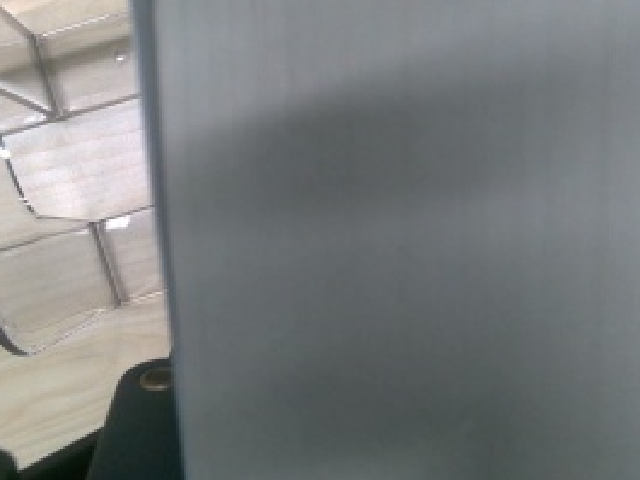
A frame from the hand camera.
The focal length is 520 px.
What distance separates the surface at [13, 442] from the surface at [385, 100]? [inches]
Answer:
~11.5 inches
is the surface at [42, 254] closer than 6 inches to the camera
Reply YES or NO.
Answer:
NO
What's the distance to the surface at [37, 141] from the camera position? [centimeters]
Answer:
~25.8 centimeters
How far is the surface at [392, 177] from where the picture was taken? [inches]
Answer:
~2.0 inches
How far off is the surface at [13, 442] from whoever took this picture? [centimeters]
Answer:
~25.9 centimeters
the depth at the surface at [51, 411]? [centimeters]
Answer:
~26.1 centimeters
